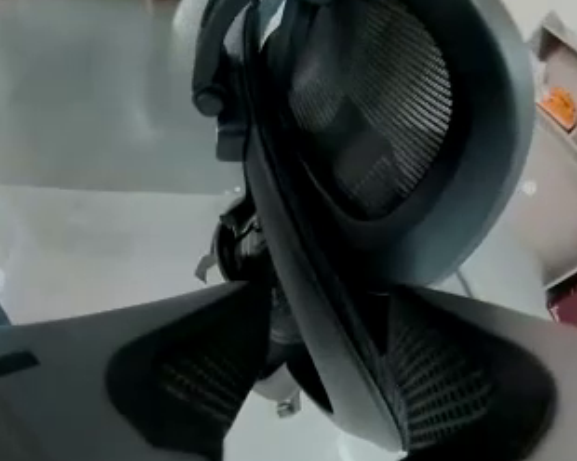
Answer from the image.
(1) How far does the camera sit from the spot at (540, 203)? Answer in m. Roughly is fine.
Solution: 0.73
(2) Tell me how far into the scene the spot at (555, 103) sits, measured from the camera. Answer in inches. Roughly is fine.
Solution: 22
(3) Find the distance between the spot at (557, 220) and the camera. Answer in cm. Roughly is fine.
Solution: 69
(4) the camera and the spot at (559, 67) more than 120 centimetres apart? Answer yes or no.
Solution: no
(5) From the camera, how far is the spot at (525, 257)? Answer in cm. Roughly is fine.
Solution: 75
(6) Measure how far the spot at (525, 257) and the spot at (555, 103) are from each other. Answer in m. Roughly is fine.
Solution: 0.51
